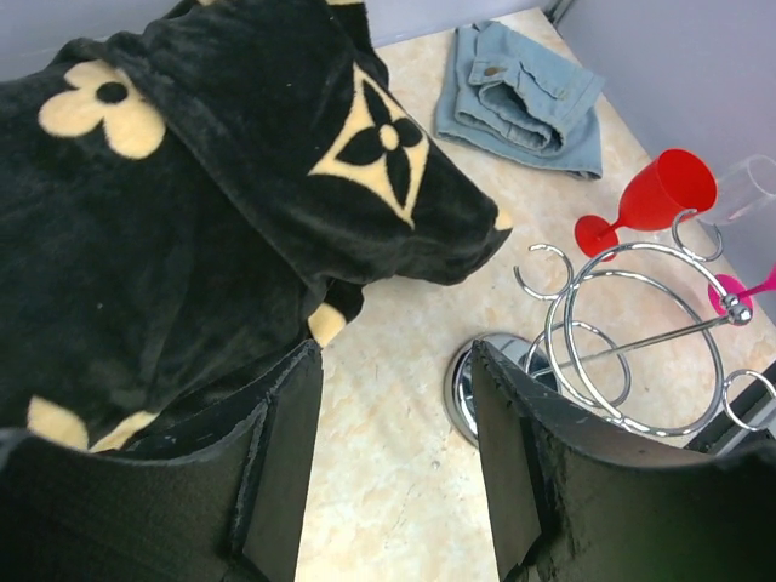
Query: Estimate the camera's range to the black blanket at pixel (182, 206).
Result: 334 mm
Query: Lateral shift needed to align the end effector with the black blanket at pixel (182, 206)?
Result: Left: 153 mm
